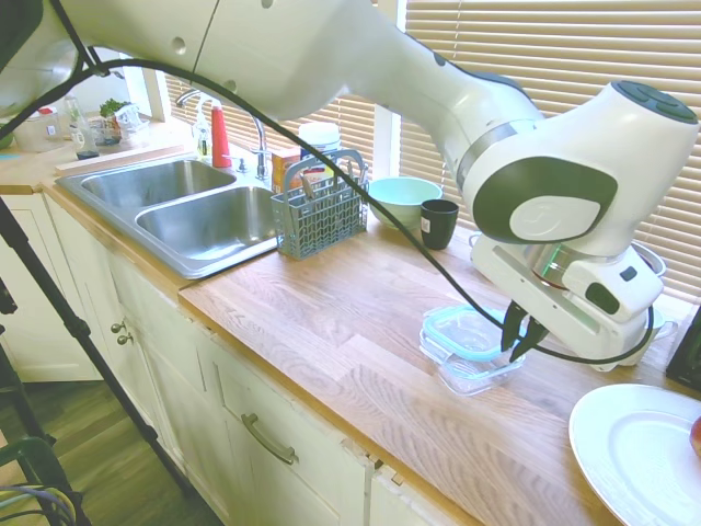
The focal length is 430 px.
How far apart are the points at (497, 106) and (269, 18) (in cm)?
22.0
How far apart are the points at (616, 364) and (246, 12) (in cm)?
43.0
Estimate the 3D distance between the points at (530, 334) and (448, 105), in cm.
28.2
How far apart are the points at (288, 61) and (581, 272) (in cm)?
31.4
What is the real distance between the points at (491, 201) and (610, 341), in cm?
20.4
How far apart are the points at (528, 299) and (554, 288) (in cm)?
3.8
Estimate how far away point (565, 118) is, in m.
0.327
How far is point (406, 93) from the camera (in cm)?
37.9
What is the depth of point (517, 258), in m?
0.480
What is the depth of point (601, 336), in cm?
42.3
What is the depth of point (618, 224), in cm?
36.4
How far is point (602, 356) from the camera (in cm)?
42.9
